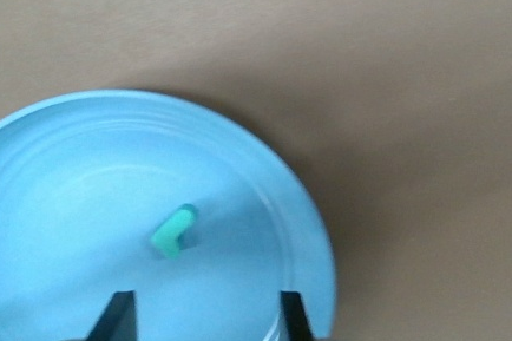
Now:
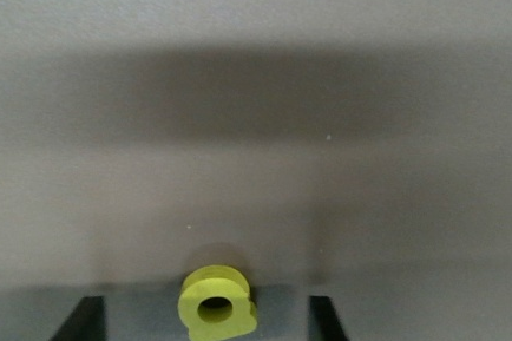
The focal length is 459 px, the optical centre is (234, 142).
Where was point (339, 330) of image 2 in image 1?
on the gripper
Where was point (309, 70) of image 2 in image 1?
out of view
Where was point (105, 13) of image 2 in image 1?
out of view
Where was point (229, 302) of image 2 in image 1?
out of view
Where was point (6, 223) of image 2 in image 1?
[489, 260]
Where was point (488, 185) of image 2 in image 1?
out of view
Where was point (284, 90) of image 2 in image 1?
out of view
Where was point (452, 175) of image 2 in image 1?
out of view
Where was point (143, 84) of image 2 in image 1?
out of view
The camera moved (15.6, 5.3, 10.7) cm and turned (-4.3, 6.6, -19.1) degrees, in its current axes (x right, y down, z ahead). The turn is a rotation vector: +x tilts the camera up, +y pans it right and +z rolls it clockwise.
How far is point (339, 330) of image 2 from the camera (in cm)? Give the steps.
Match in image 1: it moves with the camera, so can't triangulate
Depth: about 13.0 cm
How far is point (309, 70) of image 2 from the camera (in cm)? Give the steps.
Match in image 1: out of view, so can't triangulate
Depth: about 13.8 cm
